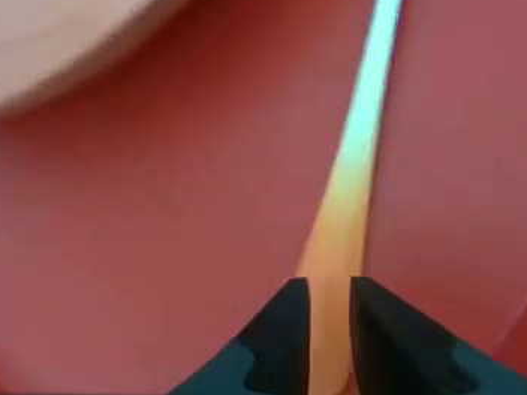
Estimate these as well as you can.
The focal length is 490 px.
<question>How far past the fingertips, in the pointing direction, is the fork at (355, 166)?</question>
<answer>1.2 inches.</answer>
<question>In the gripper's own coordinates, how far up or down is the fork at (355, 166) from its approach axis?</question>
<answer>Up by 0.8 inches.</answer>
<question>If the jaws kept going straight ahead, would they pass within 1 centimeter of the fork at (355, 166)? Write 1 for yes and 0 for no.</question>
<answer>0</answer>
